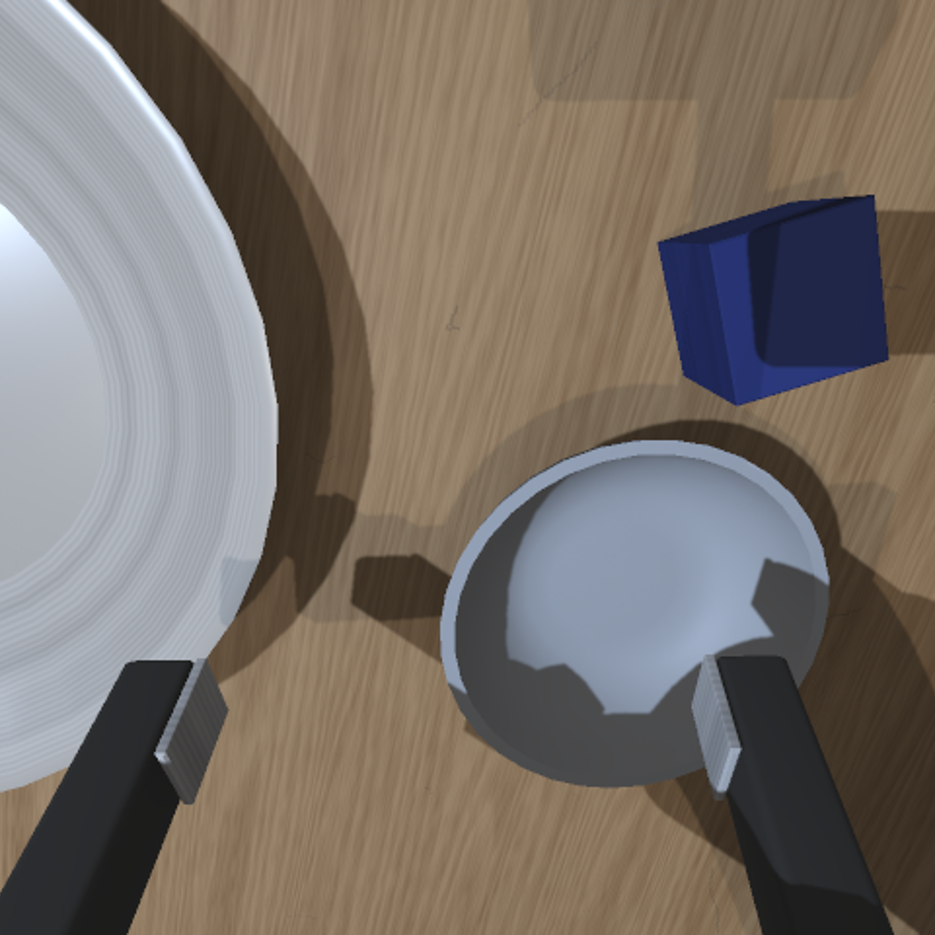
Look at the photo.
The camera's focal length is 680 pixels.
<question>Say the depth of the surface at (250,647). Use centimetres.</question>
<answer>Roughly 16.9 centimetres.</answer>
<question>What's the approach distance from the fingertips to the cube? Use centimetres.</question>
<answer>Still 4.5 centimetres.</answer>
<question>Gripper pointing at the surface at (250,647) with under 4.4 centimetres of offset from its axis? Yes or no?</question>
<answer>no</answer>
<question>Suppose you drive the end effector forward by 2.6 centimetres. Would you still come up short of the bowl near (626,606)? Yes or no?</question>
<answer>yes</answer>
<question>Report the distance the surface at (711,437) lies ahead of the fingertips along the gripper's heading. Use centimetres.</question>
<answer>6.4 centimetres from the fingertips.</answer>
